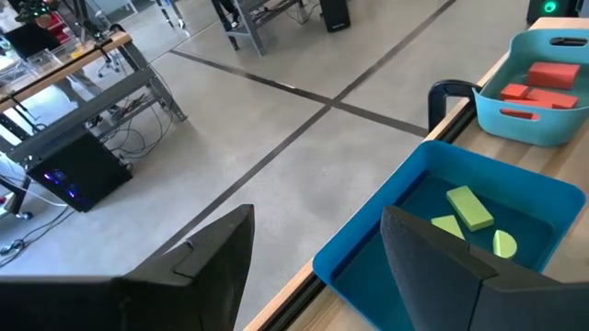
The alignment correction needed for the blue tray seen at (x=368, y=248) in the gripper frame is 4 inches right and 8 inches down.
